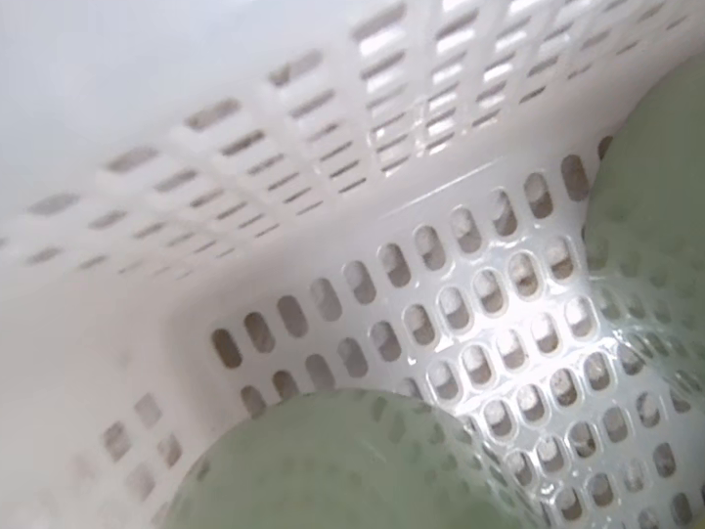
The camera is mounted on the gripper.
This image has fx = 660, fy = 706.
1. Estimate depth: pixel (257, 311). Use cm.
16.2 centimeters
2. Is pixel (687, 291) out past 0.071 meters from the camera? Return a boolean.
true
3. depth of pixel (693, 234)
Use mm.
115 millimeters
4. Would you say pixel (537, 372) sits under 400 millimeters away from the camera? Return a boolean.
true
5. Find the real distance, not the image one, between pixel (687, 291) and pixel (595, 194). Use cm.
4.6 centimeters
